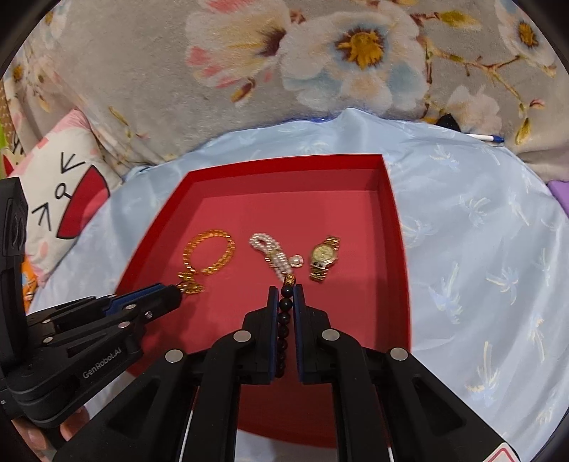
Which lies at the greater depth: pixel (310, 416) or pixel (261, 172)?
Pixel (261, 172).
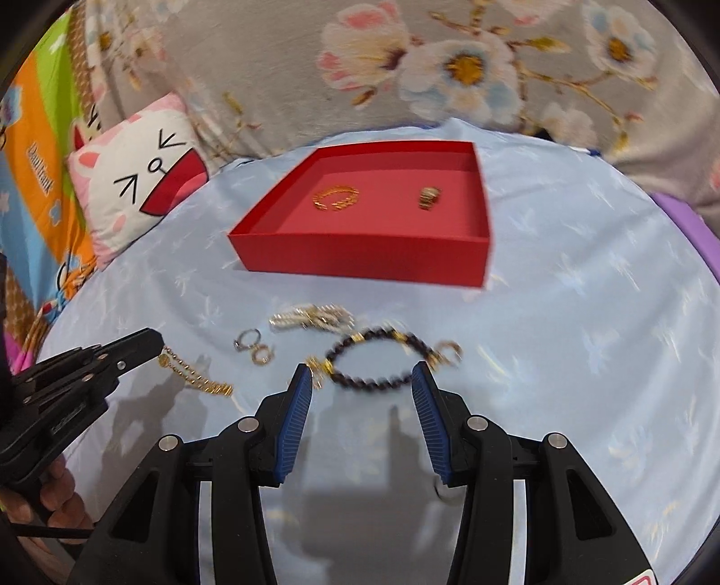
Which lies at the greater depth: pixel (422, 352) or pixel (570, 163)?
Pixel (570, 163).
